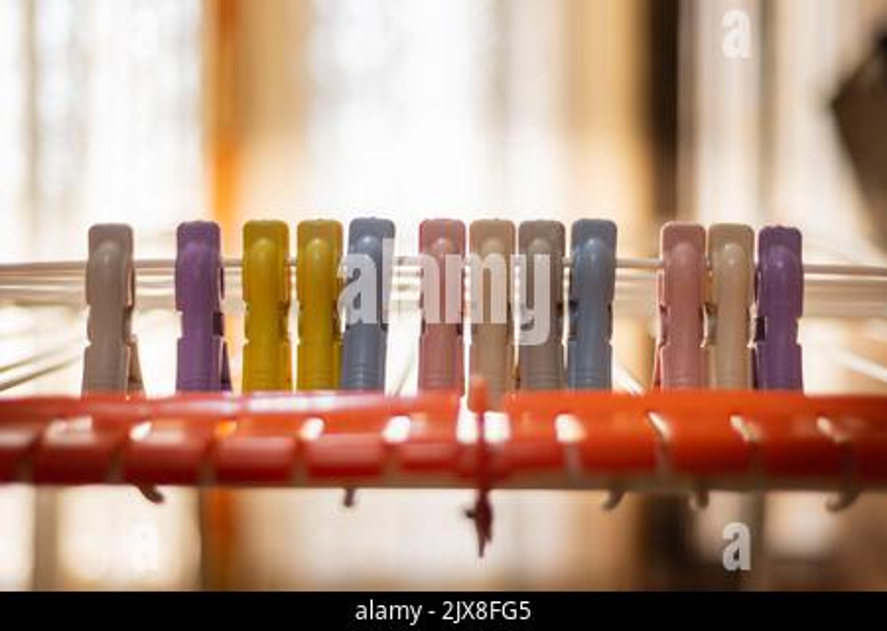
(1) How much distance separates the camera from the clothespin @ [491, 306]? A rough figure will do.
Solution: Roughly 44 centimetres from the viewpoint.
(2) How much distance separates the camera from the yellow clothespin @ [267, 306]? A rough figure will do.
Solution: Roughly 44 centimetres from the viewpoint.
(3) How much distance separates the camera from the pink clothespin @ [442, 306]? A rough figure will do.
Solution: Roughly 44 centimetres from the viewpoint.
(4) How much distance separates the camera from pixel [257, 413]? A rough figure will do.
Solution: Roughly 38 centimetres from the viewpoint.
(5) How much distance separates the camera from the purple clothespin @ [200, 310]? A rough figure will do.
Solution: Roughly 44 centimetres from the viewpoint.
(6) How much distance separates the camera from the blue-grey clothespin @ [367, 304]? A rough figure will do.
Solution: Roughly 45 centimetres from the viewpoint.
